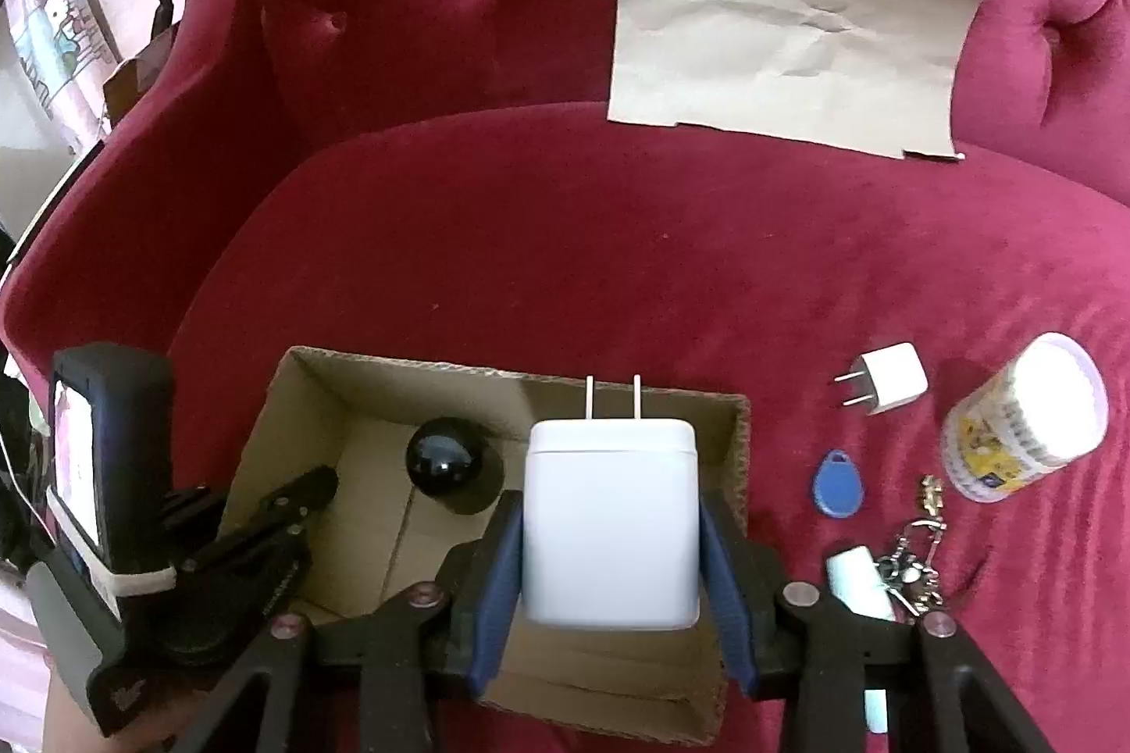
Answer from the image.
For the white tube versus the open cardboard box, closer to the camera is the white tube.
Side to side, the width of the large white charger is about 1.6 in.
The actual distance between the small white plug located at x=889, y=375 and the open cardboard box located at x=309, y=400 is close to 11.3 in.
The actual distance between the blue key fob located at x=839, y=485 and the white-lidded jar located at x=1021, y=415 is close to 3.7 in.
Of the pair the large white charger and the white-lidded jar, the one farther out is the white-lidded jar.
